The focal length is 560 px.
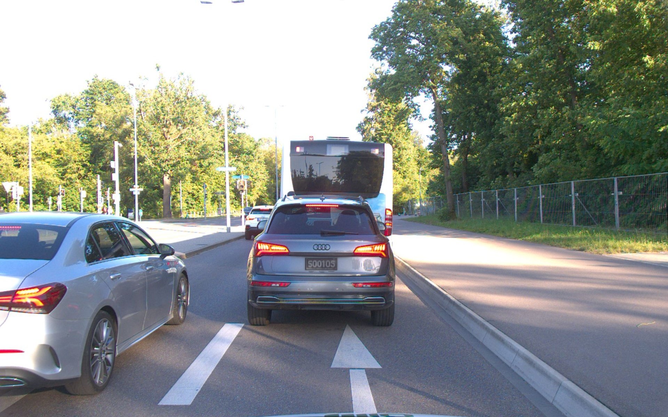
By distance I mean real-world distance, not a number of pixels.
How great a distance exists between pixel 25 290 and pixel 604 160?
24.1 meters

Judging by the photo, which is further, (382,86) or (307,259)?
(382,86)

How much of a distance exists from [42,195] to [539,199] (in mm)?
73275

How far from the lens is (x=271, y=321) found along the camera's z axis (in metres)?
6.81

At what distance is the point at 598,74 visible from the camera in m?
21.6

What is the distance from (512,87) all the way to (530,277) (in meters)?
25.9

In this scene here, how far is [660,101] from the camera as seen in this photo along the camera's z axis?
18.2 metres

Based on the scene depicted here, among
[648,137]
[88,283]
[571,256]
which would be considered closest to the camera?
[88,283]

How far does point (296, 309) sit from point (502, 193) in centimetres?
3467

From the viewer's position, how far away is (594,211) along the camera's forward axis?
24.5 meters

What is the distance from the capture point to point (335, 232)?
21.7ft

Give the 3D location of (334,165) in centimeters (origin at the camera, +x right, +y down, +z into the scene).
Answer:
(-10, -84, 1236)

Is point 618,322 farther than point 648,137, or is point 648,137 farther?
point 648,137

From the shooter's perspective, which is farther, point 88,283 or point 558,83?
point 558,83

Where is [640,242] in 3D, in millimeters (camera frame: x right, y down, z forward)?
(7993, 950, 14904)

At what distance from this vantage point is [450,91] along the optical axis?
41733 millimetres

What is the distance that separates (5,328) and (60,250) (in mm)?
933

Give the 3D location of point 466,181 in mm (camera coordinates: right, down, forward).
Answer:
(11832, -2102, 52457)

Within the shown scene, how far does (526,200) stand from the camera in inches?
1166

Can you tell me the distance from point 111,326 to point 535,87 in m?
32.3

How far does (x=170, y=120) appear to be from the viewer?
64861 mm

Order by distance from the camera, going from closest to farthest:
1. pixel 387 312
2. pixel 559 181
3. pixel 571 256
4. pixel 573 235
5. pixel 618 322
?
pixel 618 322 < pixel 387 312 < pixel 571 256 < pixel 573 235 < pixel 559 181

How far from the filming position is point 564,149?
32361 mm
